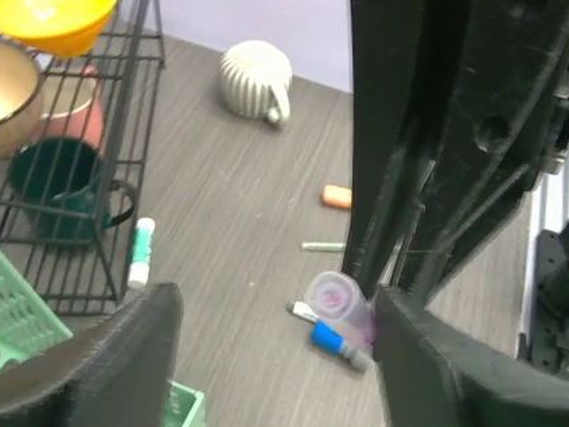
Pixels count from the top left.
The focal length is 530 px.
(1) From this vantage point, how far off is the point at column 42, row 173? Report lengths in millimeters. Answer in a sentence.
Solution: Relative to the camera, the point at column 42, row 173 sits at a depth of 532 mm.
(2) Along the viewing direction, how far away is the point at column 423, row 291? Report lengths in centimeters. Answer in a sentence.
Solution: Along the camera's viewing axis, the point at column 423, row 291 is 16.5 cm out.
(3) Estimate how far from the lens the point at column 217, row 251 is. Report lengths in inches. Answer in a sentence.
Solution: From the lens, the point at column 217, row 251 is about 23.3 in away.
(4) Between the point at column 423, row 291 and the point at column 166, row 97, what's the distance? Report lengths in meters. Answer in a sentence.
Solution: The vector from the point at column 423, row 291 to the point at column 166, row 97 has a length of 0.646 m.
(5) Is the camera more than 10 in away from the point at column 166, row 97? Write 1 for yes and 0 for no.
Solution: 1
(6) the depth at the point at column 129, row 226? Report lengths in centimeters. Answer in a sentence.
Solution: In this image, the depth of the point at column 129, row 226 is roughly 59.5 cm.
